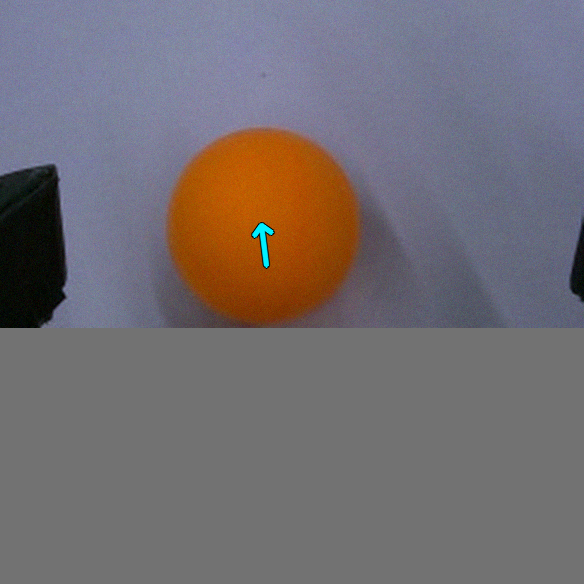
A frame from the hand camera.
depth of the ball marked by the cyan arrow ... 4 in
